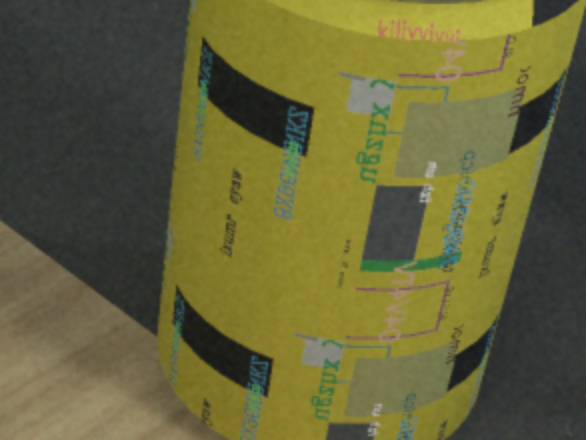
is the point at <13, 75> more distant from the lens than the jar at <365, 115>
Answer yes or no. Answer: yes
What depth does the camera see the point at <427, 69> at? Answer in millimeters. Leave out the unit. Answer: 344
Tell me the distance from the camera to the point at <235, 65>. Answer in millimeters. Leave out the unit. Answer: 360
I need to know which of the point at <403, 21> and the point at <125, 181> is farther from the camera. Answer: point at <125, 181>
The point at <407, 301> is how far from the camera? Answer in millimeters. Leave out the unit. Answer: 384
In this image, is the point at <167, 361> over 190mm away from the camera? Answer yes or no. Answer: yes
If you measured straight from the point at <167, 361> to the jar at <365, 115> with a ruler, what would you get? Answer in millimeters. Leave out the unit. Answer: 110
